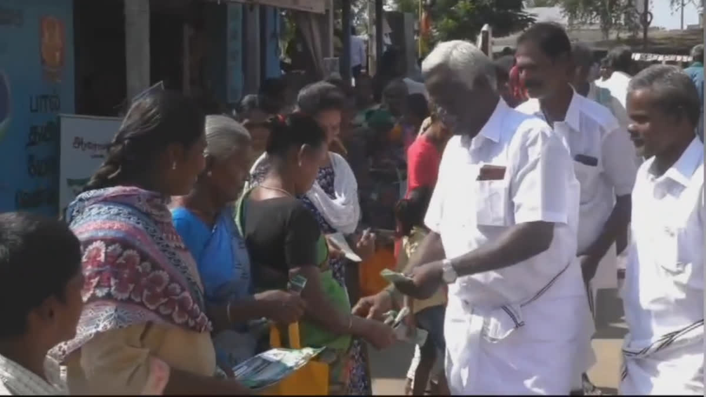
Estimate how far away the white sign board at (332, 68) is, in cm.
1288.3
